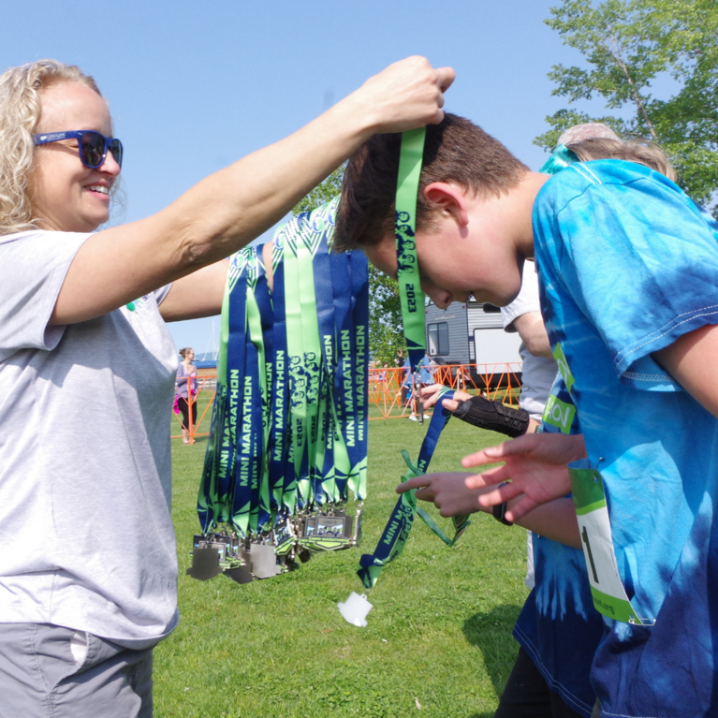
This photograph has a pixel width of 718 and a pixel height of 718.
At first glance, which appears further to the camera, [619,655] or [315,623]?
[315,623]

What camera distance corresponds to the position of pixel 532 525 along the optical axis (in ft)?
5.57

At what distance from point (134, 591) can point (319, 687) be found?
2.71 metres

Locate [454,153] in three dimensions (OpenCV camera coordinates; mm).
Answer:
(210, -450, 1479)

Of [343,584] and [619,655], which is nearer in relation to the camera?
[619,655]

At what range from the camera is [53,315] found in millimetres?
1436

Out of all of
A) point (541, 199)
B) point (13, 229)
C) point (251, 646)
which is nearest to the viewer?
point (541, 199)

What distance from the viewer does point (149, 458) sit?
168 cm

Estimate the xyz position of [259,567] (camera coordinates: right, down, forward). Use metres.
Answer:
(-0.30, 0.63, 2.04)

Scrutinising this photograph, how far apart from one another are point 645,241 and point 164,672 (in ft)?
13.6

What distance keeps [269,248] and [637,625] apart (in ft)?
4.76

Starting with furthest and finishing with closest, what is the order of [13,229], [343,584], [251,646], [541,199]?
[343,584] > [251,646] > [13,229] > [541,199]

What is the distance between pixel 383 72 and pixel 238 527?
1.40 meters

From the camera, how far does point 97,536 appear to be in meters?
1.54

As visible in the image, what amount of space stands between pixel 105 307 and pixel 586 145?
1.41 meters

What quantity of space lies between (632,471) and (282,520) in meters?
1.20

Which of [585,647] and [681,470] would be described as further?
[585,647]

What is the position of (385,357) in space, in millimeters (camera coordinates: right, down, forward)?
(878, -63, 22594)

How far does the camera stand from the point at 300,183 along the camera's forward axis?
4.28ft

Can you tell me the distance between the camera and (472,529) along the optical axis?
7.03 metres

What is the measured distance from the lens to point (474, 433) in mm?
15086

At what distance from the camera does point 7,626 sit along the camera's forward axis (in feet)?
4.79

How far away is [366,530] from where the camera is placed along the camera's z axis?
702 cm
